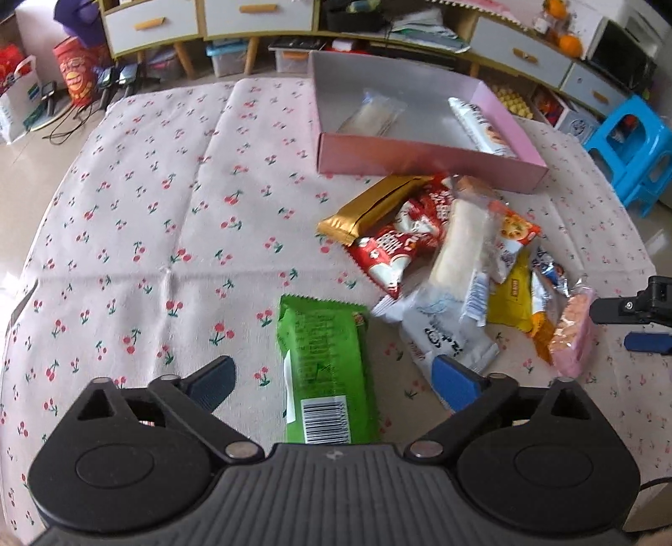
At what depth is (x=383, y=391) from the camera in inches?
7.37

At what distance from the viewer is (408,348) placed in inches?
7.86

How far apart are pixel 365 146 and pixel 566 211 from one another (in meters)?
0.271

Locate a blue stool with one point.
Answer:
(633,147)

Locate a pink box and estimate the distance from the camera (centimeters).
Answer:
(424,156), 25.3 centimeters

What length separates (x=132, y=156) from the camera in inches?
10.61

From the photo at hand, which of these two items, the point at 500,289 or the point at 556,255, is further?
the point at 556,255

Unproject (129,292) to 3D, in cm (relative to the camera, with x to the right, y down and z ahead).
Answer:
(-15.4, 0.6, 20.1)

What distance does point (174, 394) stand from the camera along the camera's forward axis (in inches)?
3.14

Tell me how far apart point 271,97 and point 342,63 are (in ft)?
0.341

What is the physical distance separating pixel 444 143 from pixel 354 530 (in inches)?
14.55

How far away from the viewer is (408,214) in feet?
0.751

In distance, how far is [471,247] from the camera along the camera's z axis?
0.661 feet

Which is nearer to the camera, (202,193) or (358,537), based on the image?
(358,537)

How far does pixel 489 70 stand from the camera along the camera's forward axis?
3.449 feet

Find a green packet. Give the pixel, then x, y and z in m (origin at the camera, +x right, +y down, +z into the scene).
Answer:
(323,361), at (-0.005, 0.038, 0.152)

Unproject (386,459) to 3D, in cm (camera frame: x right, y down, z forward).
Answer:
(1.1, 3.6, 5.7)

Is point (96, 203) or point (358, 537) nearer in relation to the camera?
point (358, 537)

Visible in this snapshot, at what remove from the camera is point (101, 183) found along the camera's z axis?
0.817 feet

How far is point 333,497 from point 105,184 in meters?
0.342
